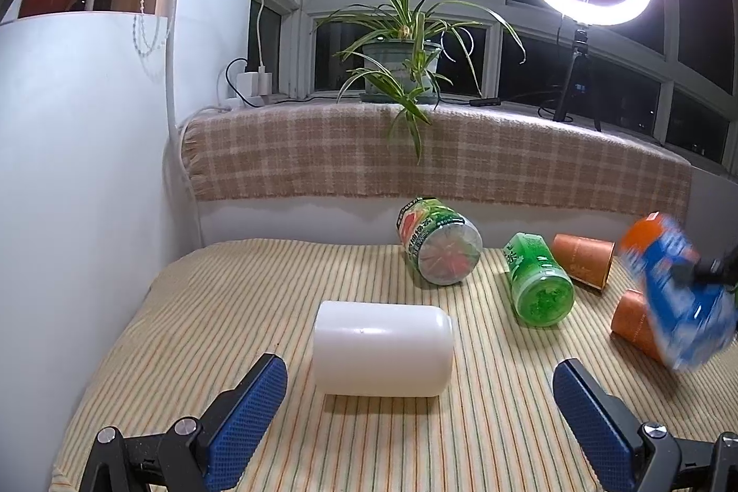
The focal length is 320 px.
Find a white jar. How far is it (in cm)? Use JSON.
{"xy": [383, 349], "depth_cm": 21.1}
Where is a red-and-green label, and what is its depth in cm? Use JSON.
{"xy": [422, 223], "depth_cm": 35.7}
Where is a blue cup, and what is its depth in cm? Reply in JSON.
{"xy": [676, 293], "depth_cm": 17.1}
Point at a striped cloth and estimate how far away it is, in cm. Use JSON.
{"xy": [364, 488], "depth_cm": 17.5}
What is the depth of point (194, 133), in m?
0.384
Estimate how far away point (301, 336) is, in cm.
29.3
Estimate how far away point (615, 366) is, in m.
0.276
